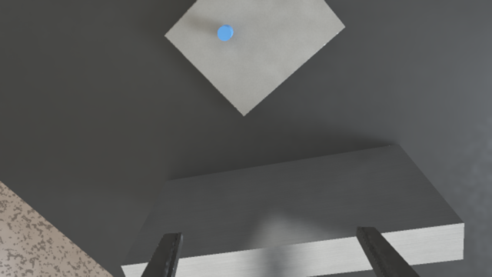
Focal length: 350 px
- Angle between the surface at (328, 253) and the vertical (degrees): 90
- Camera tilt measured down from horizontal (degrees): 66
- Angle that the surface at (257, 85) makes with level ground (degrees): 0
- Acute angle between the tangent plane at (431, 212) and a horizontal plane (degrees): 90
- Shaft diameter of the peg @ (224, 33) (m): 0.008
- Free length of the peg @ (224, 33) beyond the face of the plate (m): 0.010
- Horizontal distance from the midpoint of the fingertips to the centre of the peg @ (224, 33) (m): 0.066
